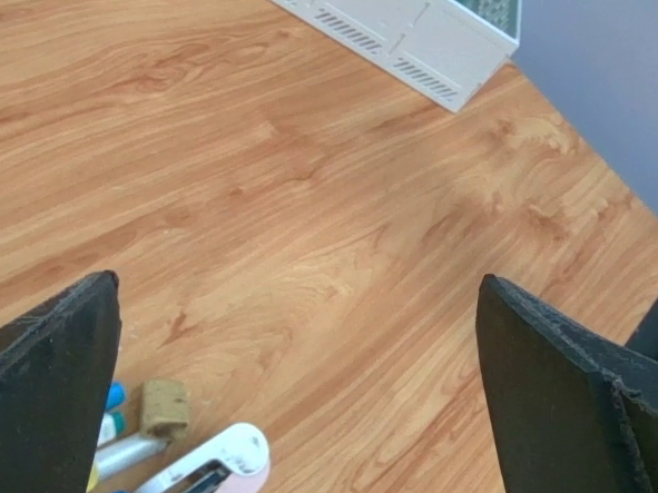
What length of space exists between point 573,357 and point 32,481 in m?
0.077

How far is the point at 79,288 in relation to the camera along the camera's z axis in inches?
5.12

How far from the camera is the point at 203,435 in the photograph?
0.379 m

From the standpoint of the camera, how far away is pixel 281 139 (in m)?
0.523

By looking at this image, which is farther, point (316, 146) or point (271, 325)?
point (316, 146)

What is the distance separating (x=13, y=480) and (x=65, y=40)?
1.424 ft

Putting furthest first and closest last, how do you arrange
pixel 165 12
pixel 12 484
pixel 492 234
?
pixel 492 234, pixel 165 12, pixel 12 484

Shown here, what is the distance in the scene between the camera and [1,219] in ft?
1.258

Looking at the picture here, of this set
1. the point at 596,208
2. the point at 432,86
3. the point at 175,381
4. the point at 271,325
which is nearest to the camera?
the point at 175,381

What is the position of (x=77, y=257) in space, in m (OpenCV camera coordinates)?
(-0.139, 0.006, 0.395)

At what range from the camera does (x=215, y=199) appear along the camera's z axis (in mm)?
464

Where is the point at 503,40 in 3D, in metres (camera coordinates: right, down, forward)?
(0.142, -0.168, 0.586)

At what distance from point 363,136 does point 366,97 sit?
49 millimetres

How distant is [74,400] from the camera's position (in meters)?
0.119

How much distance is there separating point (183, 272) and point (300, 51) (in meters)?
0.249

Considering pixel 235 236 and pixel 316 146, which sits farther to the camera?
pixel 316 146

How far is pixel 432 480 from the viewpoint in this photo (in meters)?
0.435

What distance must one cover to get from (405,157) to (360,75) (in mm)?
87

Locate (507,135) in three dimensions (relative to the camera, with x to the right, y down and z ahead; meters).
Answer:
(0.165, -0.105, 0.677)

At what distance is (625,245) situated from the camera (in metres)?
0.677

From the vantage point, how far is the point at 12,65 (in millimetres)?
438

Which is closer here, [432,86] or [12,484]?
[12,484]

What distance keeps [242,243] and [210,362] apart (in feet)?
0.283
